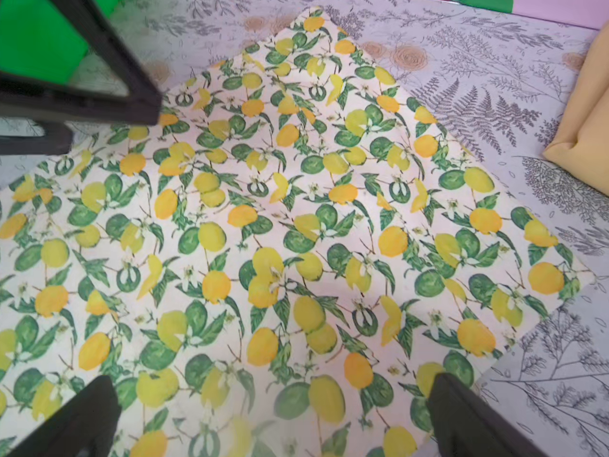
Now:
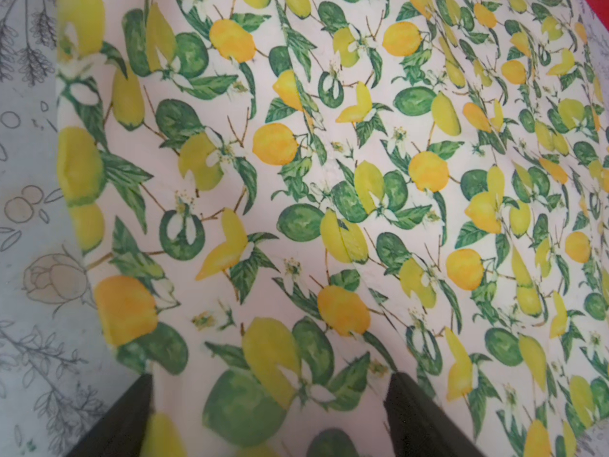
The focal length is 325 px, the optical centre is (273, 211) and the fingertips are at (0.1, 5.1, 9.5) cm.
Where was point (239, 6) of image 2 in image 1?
[50, 272]
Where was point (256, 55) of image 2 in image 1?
[70, 296]
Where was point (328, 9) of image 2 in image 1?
[113, 221]
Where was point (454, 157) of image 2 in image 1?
[226, 264]
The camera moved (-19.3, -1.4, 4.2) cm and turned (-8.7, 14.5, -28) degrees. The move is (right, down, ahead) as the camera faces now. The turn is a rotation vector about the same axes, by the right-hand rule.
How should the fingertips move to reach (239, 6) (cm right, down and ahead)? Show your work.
Match in image 1: (50, 272)
Lens distortion: small
Corrected for the turn = (50, 272) rotated by (8.7, -14.5, 28) degrees = (-91, 68)
Parallax in x = -91 - 239 = -330 px
Pixels from centre = -91 - 273 = -364 px
Depth = (focal length * move right - pixels from centre * move ahead) / parallax = (325 * (-19.3) - (-364) * 4.2) / (-330) = (-6272.5 - (-1528.8)) / (-330) = -4743.7 / (-330) = 14.4 cm
Right of the camera ≈ -1.5 cm
Down from the camera ≈ -8.5 cm
Offset = (right, down, depth) - fingertips = (-1.5, -8.5, 14.4) - (0.1, 5.1, 9.5) = (-1.6, -13.6, 4.9) cm
Between the fingers? no
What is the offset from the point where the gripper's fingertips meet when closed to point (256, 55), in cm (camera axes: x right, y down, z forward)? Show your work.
Match in image 1: (70, 296)
Lens distortion: small
Corrected for the turn = (70, 296) rotated by (8.7, -14.5, 28) degrees = (-74, 109)
Parallax in x = -74 - 256 = -330 px
Pixels from centre = -74 - 273 = -347 px
Depth = (focal length * move right - pixels from centre * move ahead) / parallax = (325 * (-19.3) - (-347) * 4.2) / (-330) = (-6272.5 - (-1457.4)) / (-330) = -4815.1 / (-330) = 14.6 cm
Right of the camera ≈ -0.8 cm
Down from the camera ≈ -6.5 cm
Offset = (right, down, depth) - fingertips = (-0.8, -6.5, 14.6) - (0.1, 5.1, 9.5) = (-0.9, -11.6, 5.1) cm
Between the fingers? no
